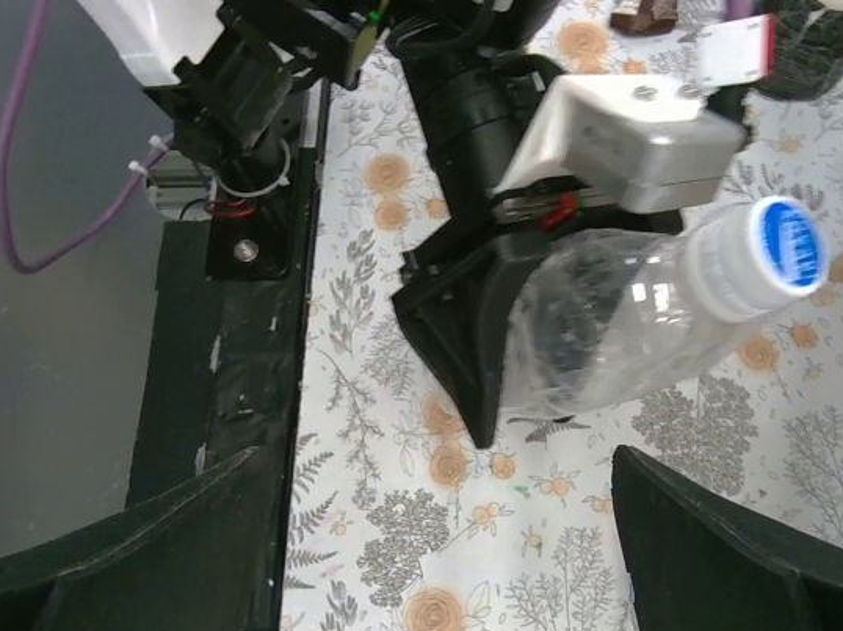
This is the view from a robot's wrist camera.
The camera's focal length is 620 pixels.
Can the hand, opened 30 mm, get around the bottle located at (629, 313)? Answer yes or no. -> No
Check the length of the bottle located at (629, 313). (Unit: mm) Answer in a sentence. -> The length of the bottle located at (629, 313) is about 117 mm.
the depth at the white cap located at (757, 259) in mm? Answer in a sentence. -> Judging by eye, the white cap located at (757, 259) is 160 mm from the camera.
